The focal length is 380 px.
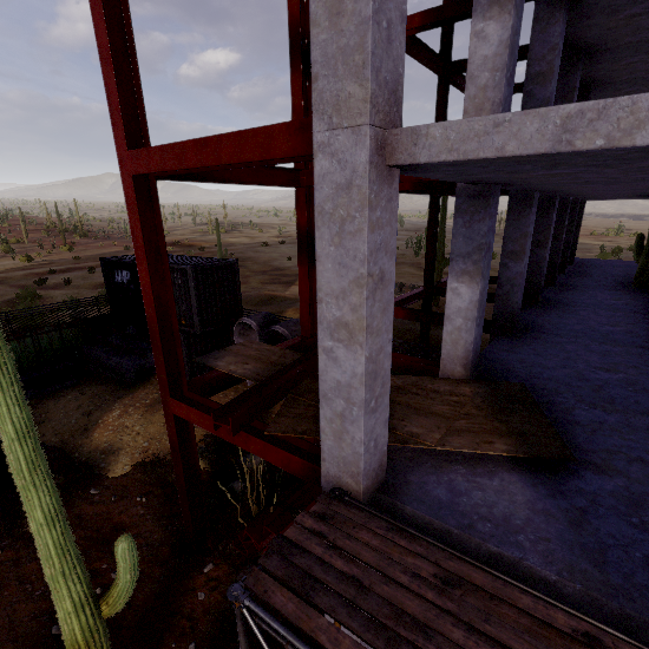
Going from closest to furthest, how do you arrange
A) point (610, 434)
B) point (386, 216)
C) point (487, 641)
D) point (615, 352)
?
1. point (487, 641)
2. point (386, 216)
3. point (610, 434)
4. point (615, 352)

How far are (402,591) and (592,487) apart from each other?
122 inches

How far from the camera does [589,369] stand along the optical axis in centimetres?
799

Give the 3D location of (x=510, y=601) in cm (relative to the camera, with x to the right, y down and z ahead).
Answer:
(154, 230, 298)

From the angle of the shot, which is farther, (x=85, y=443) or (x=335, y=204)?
(x=85, y=443)

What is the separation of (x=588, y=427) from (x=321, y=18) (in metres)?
6.50

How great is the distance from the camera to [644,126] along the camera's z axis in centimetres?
243

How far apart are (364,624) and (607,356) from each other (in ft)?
28.7

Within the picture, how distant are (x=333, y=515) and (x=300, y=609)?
41.2 inches

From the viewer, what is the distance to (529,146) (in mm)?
2838

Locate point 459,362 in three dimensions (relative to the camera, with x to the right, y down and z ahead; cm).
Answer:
(270, 78, 742)

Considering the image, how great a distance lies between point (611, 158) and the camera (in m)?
3.11

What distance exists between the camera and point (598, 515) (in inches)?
163

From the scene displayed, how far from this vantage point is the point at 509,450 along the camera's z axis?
16.5 feet

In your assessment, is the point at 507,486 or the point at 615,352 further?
the point at 615,352

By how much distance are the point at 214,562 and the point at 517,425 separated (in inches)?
268

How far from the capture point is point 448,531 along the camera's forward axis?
13.4 ft

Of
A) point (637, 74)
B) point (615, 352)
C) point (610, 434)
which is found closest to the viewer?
point (610, 434)

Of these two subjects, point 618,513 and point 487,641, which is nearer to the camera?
point 487,641

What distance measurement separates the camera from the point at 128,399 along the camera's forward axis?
46.4 ft

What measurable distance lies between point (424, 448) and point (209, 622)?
5.26 m

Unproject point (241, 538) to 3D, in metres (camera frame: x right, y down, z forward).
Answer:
(-1.78, 4.63, 7.95)

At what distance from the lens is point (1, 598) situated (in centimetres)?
729
